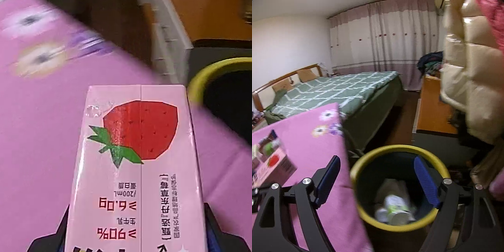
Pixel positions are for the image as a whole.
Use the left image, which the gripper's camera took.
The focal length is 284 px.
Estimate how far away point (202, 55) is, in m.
0.674
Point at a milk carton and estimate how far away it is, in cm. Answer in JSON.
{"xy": [137, 223], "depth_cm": 9.4}
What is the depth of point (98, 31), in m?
1.853
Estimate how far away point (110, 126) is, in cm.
11.8
